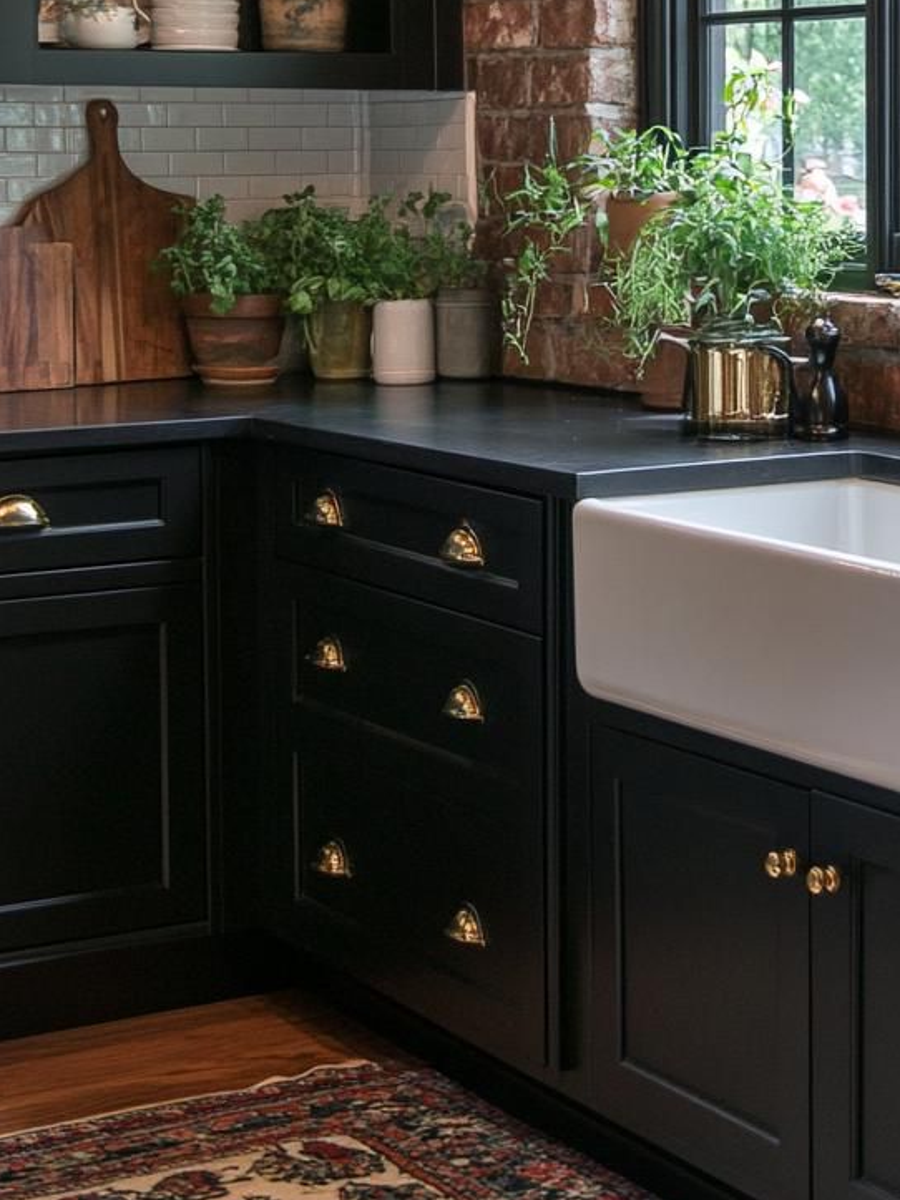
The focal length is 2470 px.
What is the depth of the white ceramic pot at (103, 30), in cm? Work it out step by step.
Opposite edges: (60, 29), (143, 29)
Actual span ≈ 14.3 cm
Span in the image = 143 − 60 = 83 px
Distance = focal length × actual span ÷ span in the image = 2470 × 14.3 ÷ 83 = 425.6 cm
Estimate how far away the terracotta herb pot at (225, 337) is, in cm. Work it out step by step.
Opposite edges: (184, 334), (283, 334)
Actual span ≈ 17.4 cm
Span in the image = 283 − 184 = 99 px
Distance = focal length × actual span ÷ span in the image = 2470 × 17.4 ÷ 99 = 434.1 cm
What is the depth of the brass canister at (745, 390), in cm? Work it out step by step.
Opposite edges: (738, 329), (738, 438)
Actual span ≈ 15.3 cm
Span in the image = 438 − 329 = 109 px
Distance = focal length × actual span ÷ span in the image = 2470 × 15.3 ÷ 109 = 346.7 cm
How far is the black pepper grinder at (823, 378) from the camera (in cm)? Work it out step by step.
Opposite edges: (820, 316), (820, 441)
Actual span ≈ 17.5 cm
Span in the image = 441 − 316 = 125 px
Distance = focal length × actual span ÷ span in the image = 2470 × 17.5 ÷ 125 = 345.8 cm
